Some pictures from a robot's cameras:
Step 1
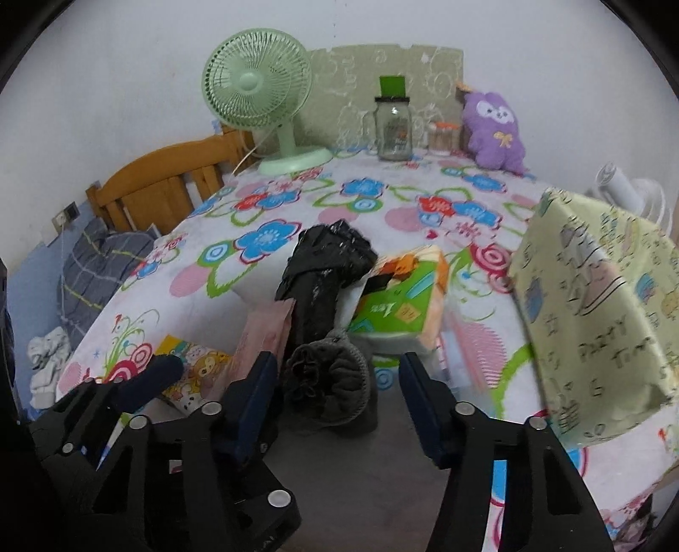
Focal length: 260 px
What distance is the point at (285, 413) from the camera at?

The camera is 151 mm from the point at (285, 413).

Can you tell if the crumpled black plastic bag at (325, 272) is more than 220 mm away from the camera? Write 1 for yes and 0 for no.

0

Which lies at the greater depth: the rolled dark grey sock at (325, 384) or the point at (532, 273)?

My answer is the point at (532, 273).

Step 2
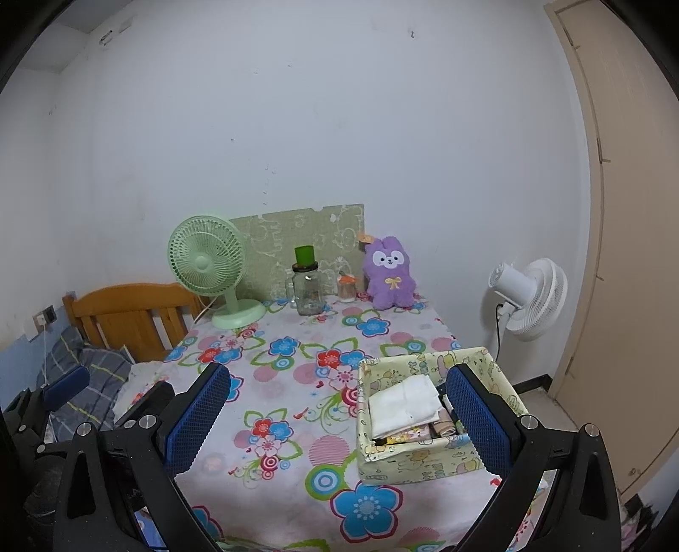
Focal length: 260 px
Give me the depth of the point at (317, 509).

Estimated at 233 mm.

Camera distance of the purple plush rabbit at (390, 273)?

716 mm, roughly.

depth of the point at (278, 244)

803 mm.

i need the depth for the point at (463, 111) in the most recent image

About 644 mm from the camera.

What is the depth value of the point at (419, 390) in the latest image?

The camera is 303 mm from the point at (419, 390) in the latest image.

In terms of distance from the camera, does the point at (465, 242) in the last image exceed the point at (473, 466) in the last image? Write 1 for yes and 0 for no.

1

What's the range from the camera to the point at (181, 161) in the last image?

About 679 mm.

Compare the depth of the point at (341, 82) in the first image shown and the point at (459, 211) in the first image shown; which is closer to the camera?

Should be the point at (459, 211) in the first image shown.

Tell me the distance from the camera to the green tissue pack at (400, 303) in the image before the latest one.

Maybe 150 mm.

